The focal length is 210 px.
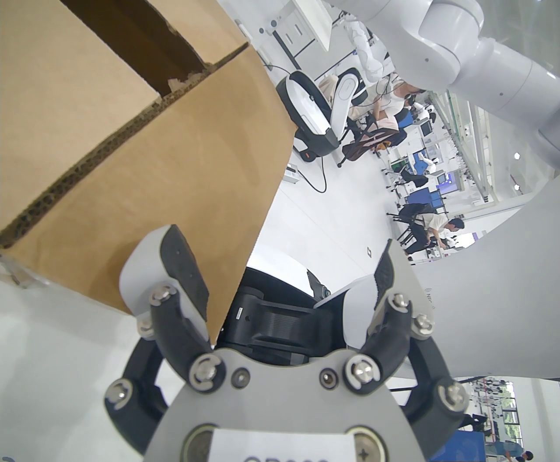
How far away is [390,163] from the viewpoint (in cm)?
441.8

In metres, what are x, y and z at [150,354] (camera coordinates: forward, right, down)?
(0.077, -0.052, 0.047)

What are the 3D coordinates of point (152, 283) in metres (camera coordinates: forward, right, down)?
(0.084, -0.055, 0.022)

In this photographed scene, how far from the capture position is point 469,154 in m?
4.177

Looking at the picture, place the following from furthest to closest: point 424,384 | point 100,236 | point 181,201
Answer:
point 181,201 > point 100,236 > point 424,384

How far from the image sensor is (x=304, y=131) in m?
1.713

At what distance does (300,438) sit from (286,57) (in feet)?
9.868

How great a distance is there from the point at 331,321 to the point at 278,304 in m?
0.226

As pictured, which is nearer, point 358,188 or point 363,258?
point 363,258

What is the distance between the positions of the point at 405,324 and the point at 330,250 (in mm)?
1906

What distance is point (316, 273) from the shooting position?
5.483 feet

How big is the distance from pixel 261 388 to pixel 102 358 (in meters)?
0.235

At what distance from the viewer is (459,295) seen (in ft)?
1.071

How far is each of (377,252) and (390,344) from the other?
315.2 cm

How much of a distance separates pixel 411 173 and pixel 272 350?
15.119ft

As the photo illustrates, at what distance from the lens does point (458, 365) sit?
316 mm

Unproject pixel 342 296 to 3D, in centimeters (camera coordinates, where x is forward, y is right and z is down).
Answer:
(65.3, 17.9, 20.5)

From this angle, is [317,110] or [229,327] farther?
[317,110]

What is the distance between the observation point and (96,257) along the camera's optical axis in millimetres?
90

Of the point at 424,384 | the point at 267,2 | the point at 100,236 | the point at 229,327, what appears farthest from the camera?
the point at 267,2

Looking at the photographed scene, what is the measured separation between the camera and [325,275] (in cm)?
176.2

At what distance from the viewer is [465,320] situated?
0.310m

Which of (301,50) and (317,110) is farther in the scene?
(301,50)
